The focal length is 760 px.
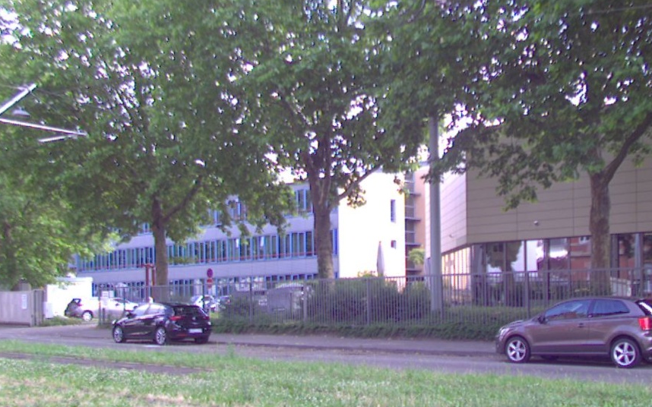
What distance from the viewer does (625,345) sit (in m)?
14.4

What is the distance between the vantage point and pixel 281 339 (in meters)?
27.3

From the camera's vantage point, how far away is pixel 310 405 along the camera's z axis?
9468mm

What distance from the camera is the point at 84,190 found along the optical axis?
3500cm

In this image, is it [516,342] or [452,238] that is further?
[452,238]

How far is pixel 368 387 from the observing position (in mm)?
11167

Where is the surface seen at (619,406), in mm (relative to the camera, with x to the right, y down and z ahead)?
(3511, 2340, 8623)

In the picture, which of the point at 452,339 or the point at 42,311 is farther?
the point at 42,311

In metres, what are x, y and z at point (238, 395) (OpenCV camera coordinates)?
(-1.21, 2.58, 10.38)

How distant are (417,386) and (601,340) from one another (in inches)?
230

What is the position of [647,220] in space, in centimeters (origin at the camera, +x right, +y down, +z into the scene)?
(1137, 55, 2623)

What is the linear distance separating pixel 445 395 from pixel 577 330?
6105 mm

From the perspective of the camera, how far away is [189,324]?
83.8 feet

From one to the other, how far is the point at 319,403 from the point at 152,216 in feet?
92.8

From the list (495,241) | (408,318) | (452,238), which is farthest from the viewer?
(452,238)

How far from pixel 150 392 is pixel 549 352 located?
858 centimetres

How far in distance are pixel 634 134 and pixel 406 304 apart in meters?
8.69

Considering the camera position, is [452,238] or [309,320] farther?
[452,238]

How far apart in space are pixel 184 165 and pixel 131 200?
3.71m

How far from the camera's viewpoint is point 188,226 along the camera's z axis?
3927 centimetres

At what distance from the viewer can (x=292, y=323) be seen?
28756mm

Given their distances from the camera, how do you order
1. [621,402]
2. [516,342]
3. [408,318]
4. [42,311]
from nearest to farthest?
[621,402] < [516,342] < [408,318] < [42,311]

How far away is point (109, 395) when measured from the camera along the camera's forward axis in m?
10.8
